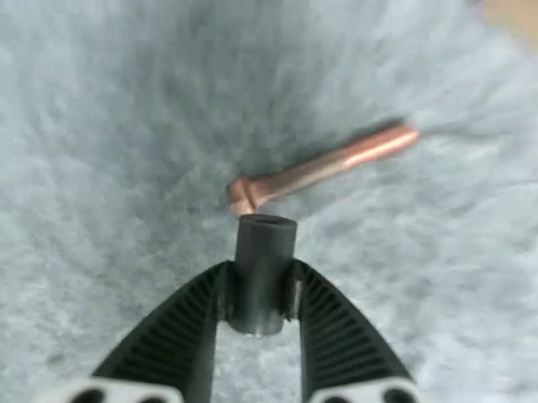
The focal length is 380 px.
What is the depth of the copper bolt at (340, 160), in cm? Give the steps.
Physical size ≈ 7.5 cm
Opposite edges: (230, 200), (417, 134)
Size in the image = √((417 - 230)² + (200 - 134)²) = 198 px
Distance = focal length × physical size / size in the image = 380 × 7.5 / 198 = 14.4 cm
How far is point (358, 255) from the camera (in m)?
0.15
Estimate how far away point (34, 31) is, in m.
0.15
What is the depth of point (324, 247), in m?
0.15
